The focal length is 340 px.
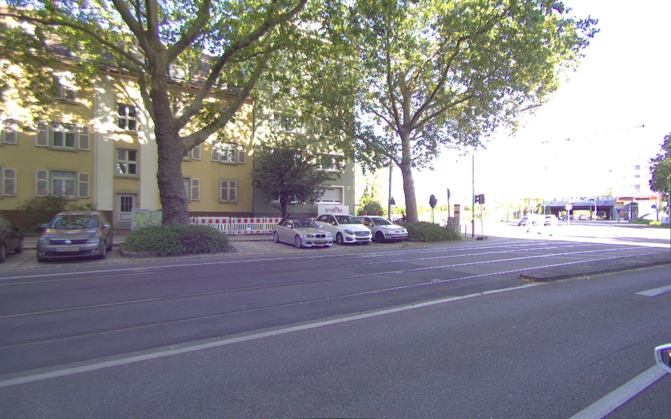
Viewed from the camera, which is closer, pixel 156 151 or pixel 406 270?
pixel 406 270

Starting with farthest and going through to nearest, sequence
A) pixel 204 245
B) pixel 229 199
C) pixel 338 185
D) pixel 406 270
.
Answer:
pixel 338 185 > pixel 229 199 > pixel 204 245 > pixel 406 270

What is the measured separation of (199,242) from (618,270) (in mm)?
13323

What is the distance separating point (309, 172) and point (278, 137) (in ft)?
17.8

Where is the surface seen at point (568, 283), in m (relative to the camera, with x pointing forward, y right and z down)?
(7.19, 4.81, 1.44)

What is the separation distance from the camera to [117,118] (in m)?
28.4

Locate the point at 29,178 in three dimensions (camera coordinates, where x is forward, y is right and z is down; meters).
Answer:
(20.61, -18.47, -1.95)

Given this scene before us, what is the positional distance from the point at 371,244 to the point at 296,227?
390 centimetres

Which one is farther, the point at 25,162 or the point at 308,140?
the point at 308,140

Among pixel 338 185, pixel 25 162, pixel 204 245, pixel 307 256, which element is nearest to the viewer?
pixel 307 256

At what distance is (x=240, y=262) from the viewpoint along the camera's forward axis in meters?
9.80

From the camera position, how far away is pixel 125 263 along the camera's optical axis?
32.0 ft

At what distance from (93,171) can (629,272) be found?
27124mm

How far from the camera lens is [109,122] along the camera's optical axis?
22.6m

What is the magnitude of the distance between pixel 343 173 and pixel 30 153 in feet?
73.0

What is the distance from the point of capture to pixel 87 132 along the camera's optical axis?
22114 millimetres

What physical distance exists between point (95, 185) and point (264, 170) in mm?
10769

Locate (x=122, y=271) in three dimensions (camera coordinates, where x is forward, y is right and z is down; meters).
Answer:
(8.06, -5.05, 1.35)

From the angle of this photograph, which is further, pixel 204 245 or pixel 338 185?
pixel 338 185

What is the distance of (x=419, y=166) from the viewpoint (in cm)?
2634

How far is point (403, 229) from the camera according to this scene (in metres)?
19.3

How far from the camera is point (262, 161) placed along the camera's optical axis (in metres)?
24.6

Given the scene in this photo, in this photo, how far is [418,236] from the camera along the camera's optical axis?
19.8 meters
